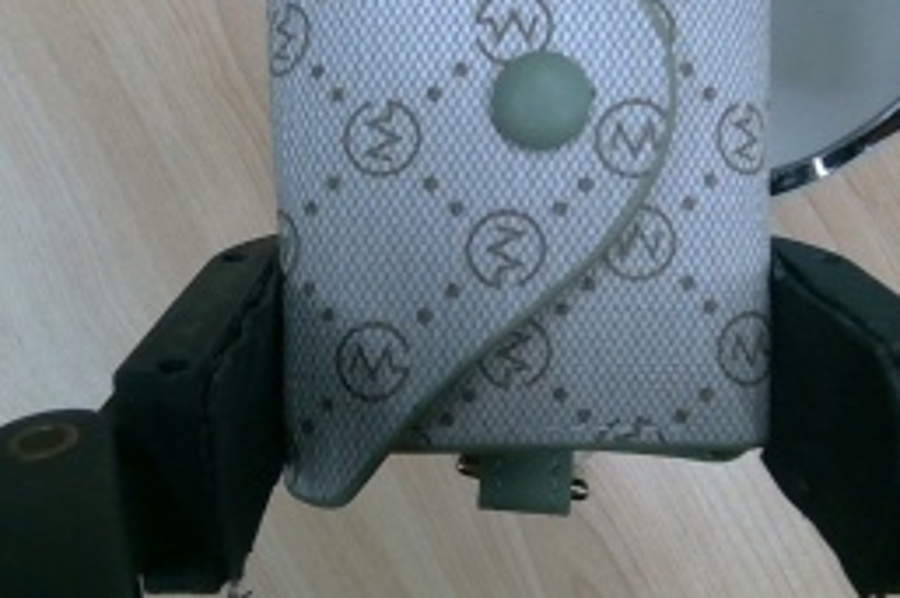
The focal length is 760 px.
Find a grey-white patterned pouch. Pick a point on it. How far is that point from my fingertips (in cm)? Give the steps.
Where the fingertips would meet: at (517, 281), depth: about 11.2 cm
Grey-white patterned pouch: at (523, 117), depth: about 8.1 cm
Forward = object depth - fingertip depth = 8.1 - 11.2 = -3.1 cm
Right of the fingertips: about -0.2 cm
Down from the fingertips: about -1.9 cm
Distance = sqrt(forward^2 + right^2 + down^2) = sqrt((-3.1)^2 + (-0.2)^2 + (-1.9)^2) = 3.6 cm
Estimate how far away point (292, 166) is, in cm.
8.5
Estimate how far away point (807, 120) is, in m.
0.144
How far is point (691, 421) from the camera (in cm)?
8.5
